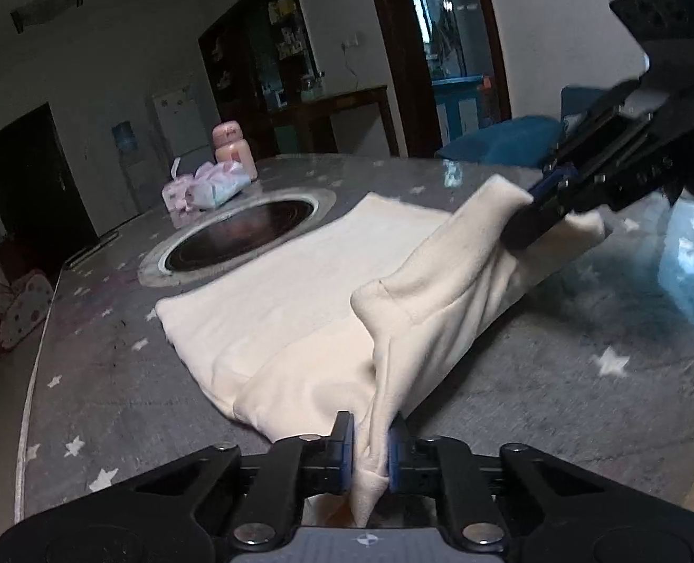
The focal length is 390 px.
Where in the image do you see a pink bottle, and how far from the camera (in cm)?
(233,147), 83.2 cm

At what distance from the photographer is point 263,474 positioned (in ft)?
0.260

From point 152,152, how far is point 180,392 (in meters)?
4.841

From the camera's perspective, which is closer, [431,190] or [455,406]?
[455,406]

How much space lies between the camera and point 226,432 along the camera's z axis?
0.213 m

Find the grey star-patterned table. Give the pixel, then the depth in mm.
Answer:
(551,377), 187 mm

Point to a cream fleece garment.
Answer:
(292, 297)

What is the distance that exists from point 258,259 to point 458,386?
0.274 meters

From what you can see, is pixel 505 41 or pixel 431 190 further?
pixel 505 41

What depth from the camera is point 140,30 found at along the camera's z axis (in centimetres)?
363.8

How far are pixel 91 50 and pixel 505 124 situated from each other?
15.551ft

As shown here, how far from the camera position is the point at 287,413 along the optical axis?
7.37 inches

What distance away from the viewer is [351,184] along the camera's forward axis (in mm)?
619

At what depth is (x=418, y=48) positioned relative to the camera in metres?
2.366

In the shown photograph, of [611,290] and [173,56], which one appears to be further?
[173,56]

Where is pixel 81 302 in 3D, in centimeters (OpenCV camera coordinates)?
(-42.4, 2.0, 52.1)

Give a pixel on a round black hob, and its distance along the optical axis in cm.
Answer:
(239, 234), 56.3 cm

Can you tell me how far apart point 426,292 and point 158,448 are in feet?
0.619

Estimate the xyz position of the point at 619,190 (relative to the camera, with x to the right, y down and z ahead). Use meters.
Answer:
(0.123, -0.046, 0.145)

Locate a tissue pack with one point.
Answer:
[213, 190]

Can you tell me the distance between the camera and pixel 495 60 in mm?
1796

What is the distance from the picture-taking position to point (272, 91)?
423.9 centimetres
